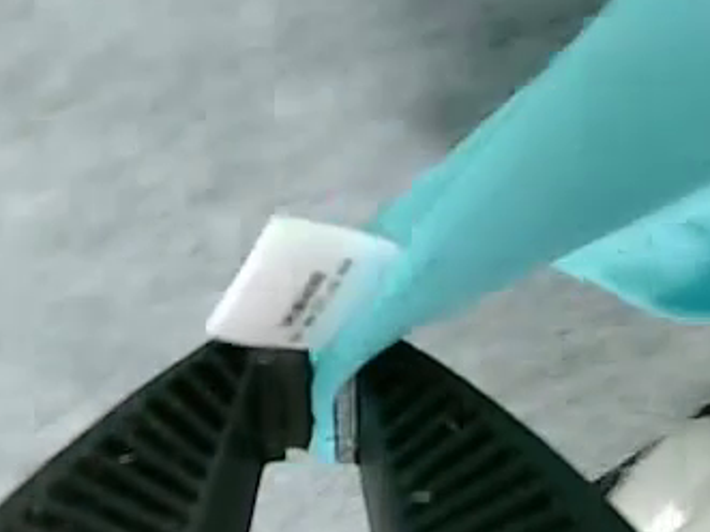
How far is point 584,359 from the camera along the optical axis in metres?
0.21

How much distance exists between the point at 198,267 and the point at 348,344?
7.8 cm

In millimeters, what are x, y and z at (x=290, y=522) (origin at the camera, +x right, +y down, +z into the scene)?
(-15, 59, 234)

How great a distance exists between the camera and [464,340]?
20.7cm

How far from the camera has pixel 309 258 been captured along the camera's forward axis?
107 mm

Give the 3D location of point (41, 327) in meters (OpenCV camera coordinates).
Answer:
(-0.062, 0.012, 0.195)

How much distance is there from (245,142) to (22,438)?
0.279 feet

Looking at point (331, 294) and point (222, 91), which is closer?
point (331, 294)

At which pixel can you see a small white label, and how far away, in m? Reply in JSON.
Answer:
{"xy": [299, 282], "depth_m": 0.110}

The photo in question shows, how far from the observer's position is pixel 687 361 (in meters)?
0.22

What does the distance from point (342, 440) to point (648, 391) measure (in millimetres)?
118

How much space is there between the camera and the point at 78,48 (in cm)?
16.2

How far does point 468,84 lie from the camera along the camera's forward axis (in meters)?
0.17

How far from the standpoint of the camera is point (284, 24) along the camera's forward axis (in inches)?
6.44

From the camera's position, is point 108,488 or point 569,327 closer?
point 108,488

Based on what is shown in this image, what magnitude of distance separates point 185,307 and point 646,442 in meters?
0.11

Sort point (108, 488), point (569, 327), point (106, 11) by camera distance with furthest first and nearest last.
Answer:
1. point (569, 327)
2. point (106, 11)
3. point (108, 488)

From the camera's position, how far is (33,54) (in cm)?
16.2
